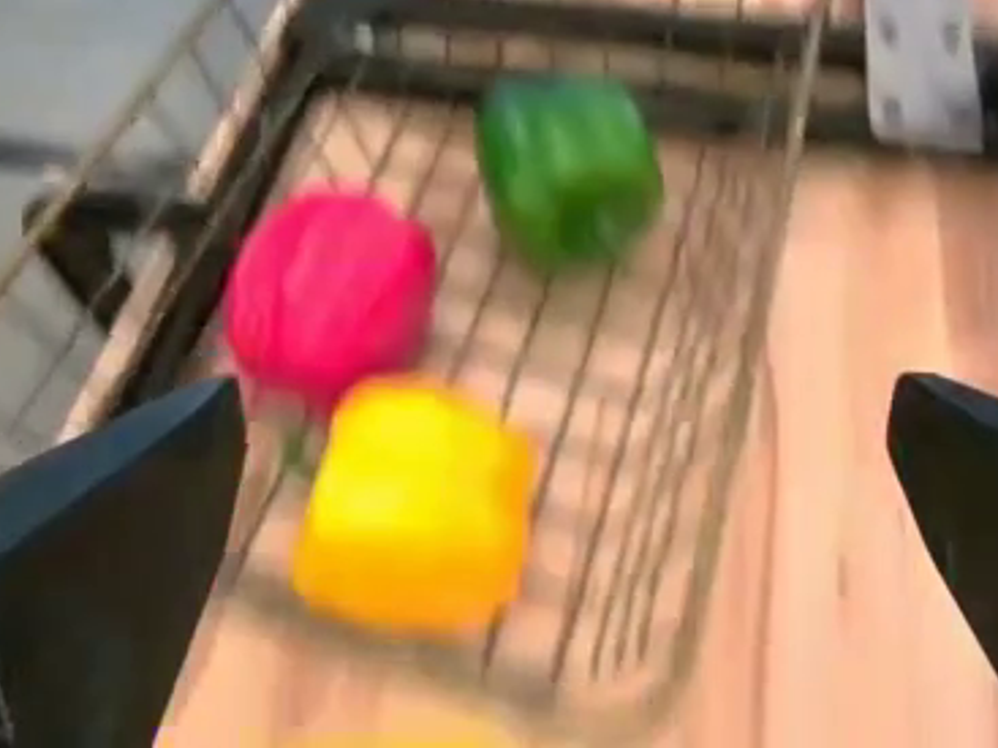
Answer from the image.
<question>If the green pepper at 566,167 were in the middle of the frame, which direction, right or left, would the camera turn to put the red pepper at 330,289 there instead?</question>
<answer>left</answer>
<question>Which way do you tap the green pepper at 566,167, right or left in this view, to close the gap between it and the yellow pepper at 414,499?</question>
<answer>left</answer>
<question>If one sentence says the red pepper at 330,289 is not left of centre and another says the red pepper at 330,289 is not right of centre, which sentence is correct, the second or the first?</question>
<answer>the second</answer>
